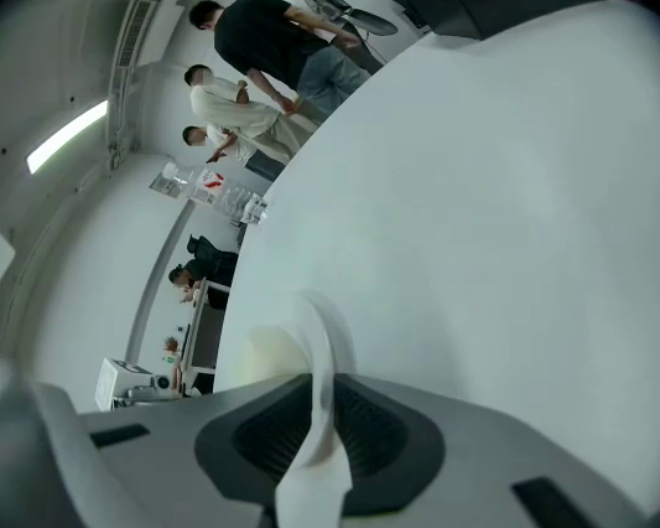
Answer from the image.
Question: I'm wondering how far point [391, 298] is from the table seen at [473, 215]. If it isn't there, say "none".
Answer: 6.3 cm.

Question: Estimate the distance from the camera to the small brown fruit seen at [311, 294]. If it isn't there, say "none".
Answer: none

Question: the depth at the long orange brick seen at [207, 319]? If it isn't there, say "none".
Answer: none

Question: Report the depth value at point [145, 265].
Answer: 193.8 cm.

